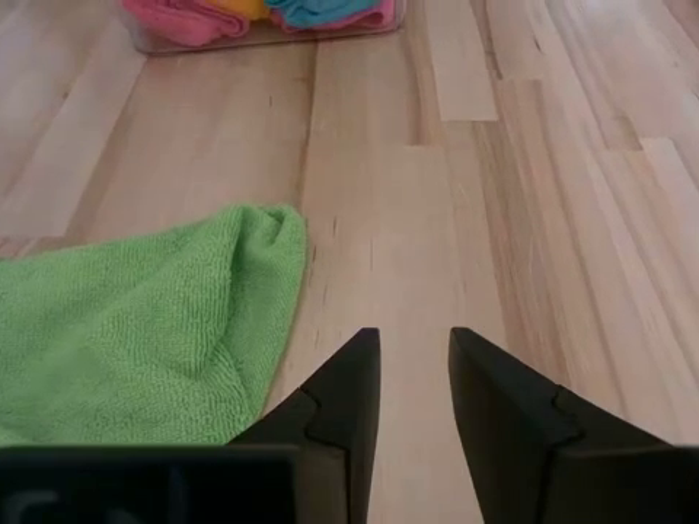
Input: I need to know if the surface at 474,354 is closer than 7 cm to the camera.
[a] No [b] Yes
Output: [a]
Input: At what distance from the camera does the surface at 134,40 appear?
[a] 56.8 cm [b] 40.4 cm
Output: [b]
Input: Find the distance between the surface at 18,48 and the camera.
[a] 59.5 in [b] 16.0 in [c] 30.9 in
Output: [b]
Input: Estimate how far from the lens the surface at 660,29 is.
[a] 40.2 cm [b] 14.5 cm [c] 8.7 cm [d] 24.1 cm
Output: [a]
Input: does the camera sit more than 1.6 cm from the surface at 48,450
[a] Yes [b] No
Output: [a]
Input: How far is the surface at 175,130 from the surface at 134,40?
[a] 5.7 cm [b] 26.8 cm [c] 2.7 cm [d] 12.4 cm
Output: [d]
